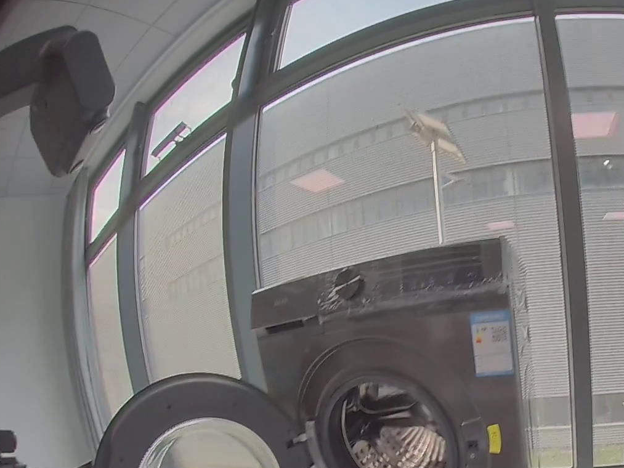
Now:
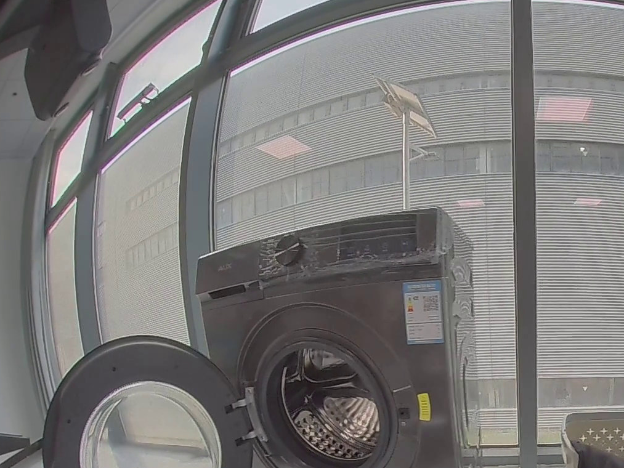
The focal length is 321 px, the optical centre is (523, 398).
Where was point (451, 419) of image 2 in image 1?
[521, 449]
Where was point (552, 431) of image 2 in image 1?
[603, 452]
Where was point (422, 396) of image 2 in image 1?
[492, 428]
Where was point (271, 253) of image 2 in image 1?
[330, 287]
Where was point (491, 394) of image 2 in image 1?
[545, 418]
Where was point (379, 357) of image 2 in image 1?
[447, 390]
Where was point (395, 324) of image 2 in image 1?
[463, 356]
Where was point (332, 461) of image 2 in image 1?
out of view
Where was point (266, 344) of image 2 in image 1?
[327, 379]
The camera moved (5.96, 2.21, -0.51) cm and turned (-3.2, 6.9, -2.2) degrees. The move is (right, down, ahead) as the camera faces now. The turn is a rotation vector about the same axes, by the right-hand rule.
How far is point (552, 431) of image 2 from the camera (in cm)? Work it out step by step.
In image 1: (603, 452)
Lens distortion: small
With the camera's turn undone = (603, 452) rotated by (3.2, -6.9, 2.2) degrees = (561, 435)
Shift in x = 561 - 552 = 9 px, too small to triangulate
Estimated depth ≈ 134.2 cm
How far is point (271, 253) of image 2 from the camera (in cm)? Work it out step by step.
In image 1: (330, 287)
Lens distortion: too large to triangulate
Estimated depth ≈ 48.1 cm
